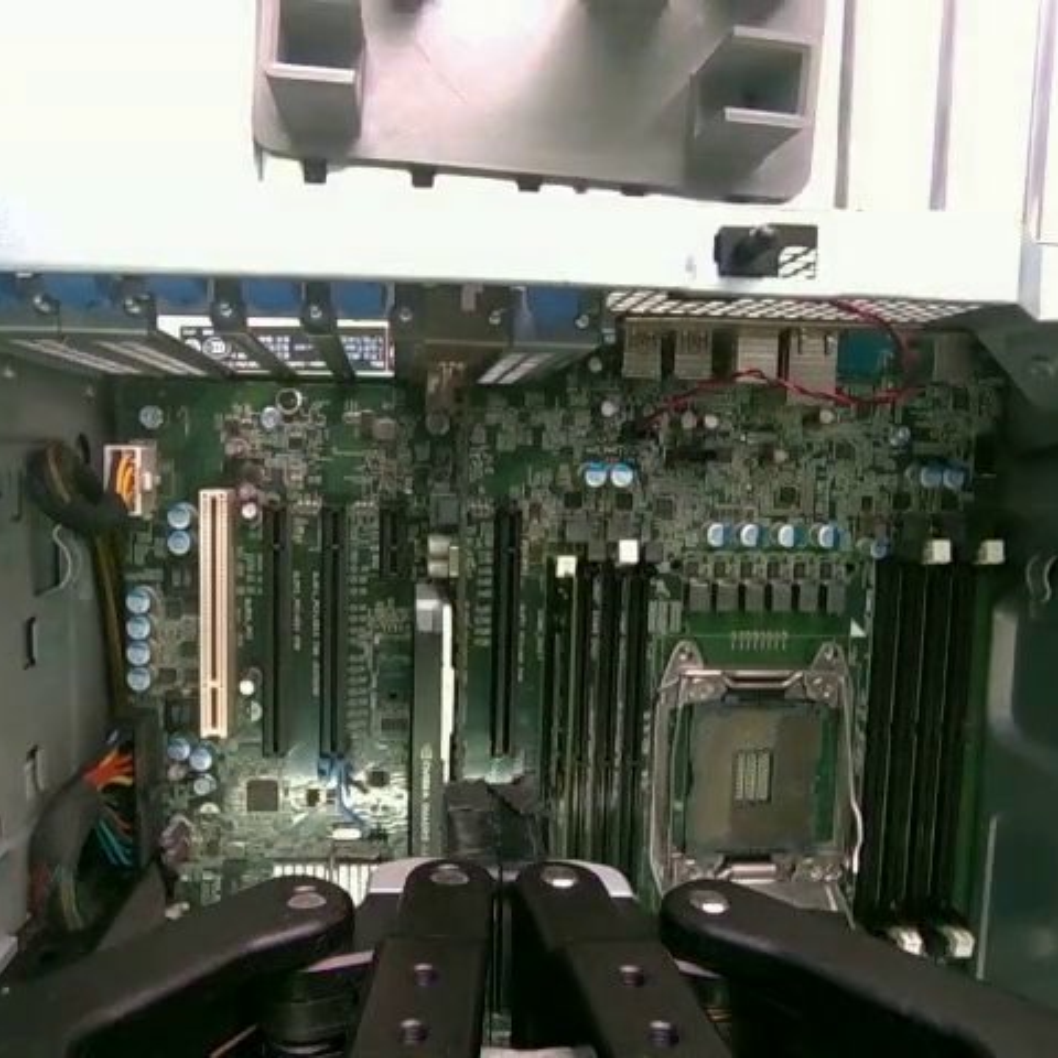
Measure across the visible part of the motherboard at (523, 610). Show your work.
True span ≈ 27.3 cm
Opposite edges: (126, 617), (873, 604)
Span in the image = √((873 − 126)² + (617 − 604)²) = 747 px
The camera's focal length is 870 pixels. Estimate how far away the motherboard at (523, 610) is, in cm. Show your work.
Distance = focal length × true span ÷ span in the image = 870 × 27.3 ÷ 747 = 31.8 cm
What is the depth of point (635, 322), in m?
0.282
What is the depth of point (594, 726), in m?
0.320
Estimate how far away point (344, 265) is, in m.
0.157
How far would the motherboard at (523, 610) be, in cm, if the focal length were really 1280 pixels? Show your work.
Distance = focal length × true span ÷ span in the image = 1280 × 27.3 ÷ 747 = 46.8 cm
